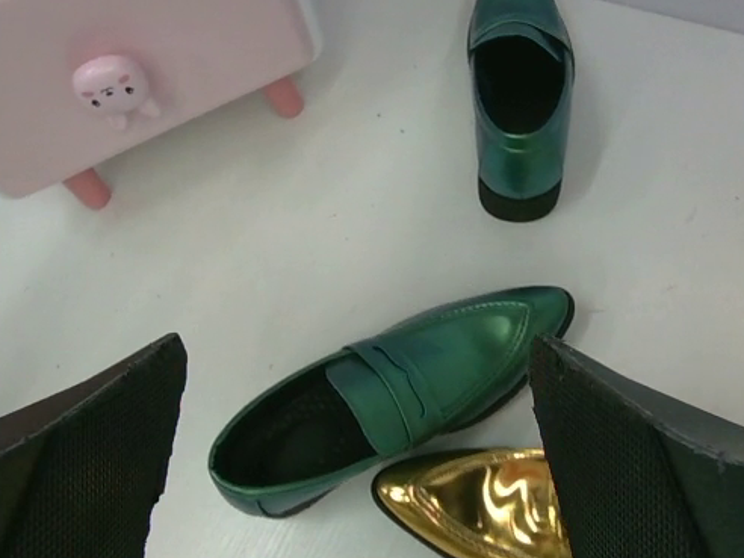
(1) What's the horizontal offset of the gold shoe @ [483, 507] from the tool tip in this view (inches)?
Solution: 3.4 inches to the right
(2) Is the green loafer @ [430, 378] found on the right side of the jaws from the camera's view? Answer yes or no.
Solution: yes
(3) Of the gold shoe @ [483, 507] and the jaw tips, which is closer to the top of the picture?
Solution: the jaw tips
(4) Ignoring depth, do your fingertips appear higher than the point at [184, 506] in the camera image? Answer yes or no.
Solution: yes
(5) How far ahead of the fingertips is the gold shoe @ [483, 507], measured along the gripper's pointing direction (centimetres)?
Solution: about 5.5 centimetres
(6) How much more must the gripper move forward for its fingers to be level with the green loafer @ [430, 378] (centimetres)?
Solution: about 13.2 centimetres
